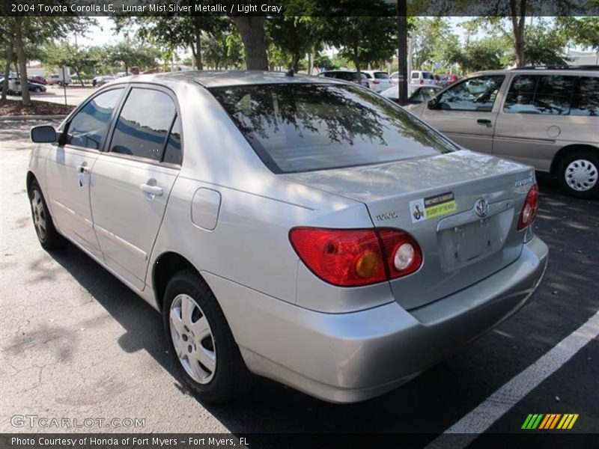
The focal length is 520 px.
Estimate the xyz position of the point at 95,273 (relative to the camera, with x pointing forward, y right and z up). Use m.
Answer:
(4.49, -1.77, -0.43)

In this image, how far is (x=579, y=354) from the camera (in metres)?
3.18

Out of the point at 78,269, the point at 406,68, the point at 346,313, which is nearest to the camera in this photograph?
the point at 346,313

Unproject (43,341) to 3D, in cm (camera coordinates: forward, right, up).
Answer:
(338, -168, -77)

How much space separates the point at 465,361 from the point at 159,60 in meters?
69.5

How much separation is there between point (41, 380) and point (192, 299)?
1.13m

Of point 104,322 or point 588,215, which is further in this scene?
point 588,215

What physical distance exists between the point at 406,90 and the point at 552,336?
8891mm

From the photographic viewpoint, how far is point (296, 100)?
3021 mm

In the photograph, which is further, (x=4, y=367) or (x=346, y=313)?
(x=4, y=367)

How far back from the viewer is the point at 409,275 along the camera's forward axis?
2.13m

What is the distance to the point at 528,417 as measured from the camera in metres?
2.61

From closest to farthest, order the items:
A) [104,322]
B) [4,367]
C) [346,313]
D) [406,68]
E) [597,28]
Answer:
[346,313] < [4,367] < [104,322] < [406,68] < [597,28]

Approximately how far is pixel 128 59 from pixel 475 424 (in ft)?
211

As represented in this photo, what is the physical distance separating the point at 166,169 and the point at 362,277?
1338mm

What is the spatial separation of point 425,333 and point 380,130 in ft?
4.45

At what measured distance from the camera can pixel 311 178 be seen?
7.66ft

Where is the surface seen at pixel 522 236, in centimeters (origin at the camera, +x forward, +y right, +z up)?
(280, 121, -6)

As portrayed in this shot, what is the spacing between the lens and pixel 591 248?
5098 millimetres

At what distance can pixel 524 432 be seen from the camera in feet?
8.21

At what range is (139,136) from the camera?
3.19 m

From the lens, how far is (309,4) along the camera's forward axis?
11.1m

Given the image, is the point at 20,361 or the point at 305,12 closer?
the point at 20,361
